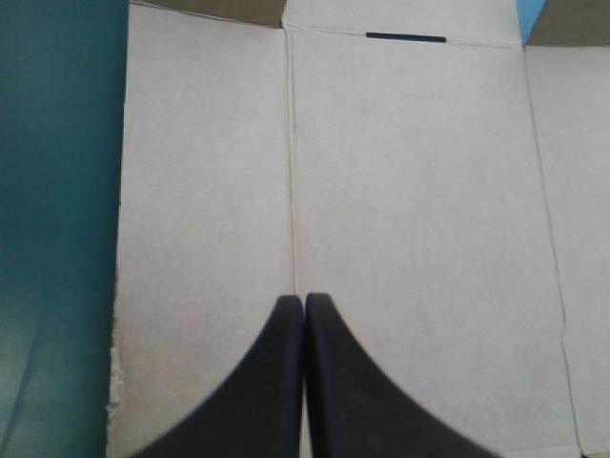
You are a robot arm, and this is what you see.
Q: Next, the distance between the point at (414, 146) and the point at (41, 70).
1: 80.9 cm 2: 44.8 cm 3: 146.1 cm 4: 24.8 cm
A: 4
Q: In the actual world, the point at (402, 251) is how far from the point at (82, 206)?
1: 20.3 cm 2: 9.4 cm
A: 1
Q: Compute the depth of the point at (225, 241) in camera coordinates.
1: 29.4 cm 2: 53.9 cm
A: 1
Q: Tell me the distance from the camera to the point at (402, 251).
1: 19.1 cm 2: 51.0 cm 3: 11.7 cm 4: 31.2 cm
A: 4
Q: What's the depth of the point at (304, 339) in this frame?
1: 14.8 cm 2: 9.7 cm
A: 2
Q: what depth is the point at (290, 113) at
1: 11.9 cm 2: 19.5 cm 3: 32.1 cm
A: 3
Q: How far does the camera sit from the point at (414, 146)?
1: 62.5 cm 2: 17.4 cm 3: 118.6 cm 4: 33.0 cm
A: 4
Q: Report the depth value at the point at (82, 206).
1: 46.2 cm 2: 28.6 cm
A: 2
